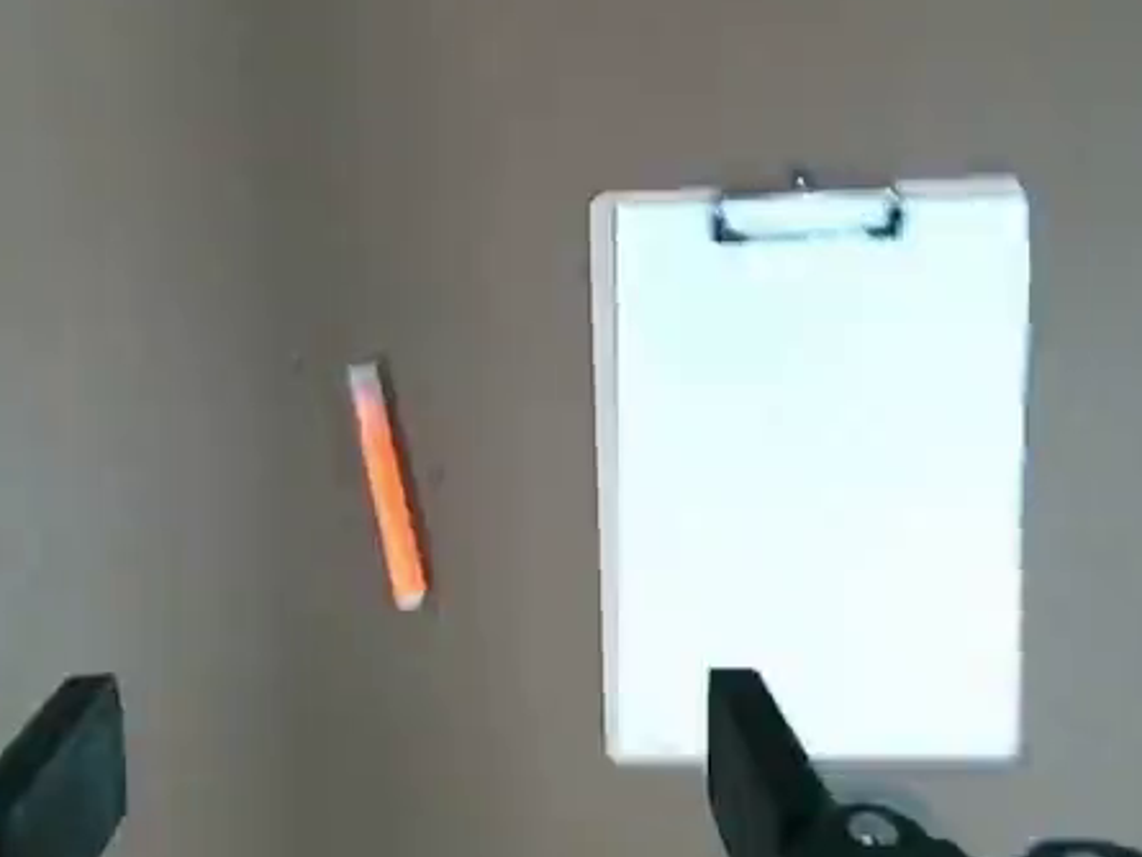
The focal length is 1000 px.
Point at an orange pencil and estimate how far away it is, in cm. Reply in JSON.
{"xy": [381, 452], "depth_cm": 53.0}
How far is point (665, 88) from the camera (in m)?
0.509
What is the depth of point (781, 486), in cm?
52.2
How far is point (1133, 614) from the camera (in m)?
0.518
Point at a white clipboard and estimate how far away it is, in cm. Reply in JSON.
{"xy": [814, 350], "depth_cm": 51.5}
